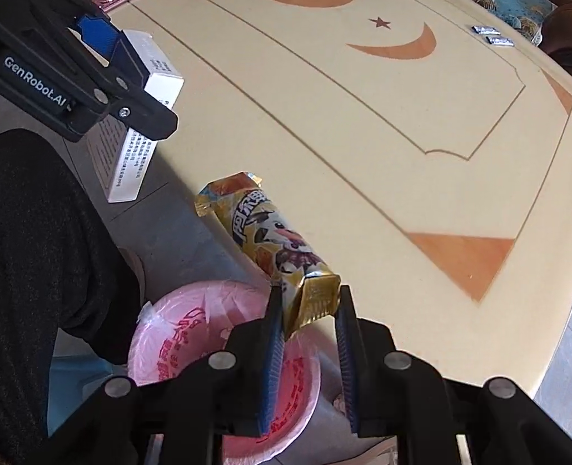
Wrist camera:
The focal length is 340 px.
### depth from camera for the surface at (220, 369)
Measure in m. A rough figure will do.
It's about 0.08 m away.

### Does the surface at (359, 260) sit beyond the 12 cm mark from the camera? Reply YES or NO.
YES

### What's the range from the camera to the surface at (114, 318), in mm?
Maybe 476 mm.

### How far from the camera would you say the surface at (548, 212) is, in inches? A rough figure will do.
Looks like 13 in.

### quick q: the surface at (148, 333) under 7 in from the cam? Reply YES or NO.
NO

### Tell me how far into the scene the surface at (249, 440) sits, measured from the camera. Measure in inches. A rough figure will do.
Somewhere near 17 in.

